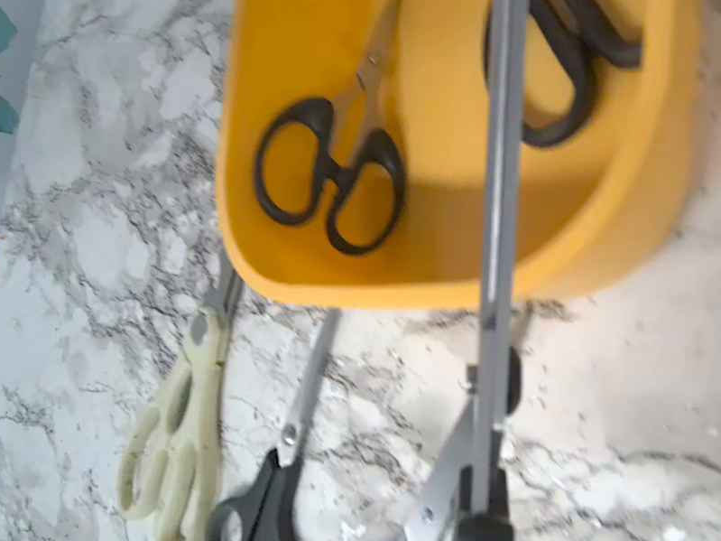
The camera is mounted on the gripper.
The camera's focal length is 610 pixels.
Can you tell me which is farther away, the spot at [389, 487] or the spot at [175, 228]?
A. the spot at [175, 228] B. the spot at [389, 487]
A.
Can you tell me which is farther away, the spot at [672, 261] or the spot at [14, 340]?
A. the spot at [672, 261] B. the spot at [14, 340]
B.
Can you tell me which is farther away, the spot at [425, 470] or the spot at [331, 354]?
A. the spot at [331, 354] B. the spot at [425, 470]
A.
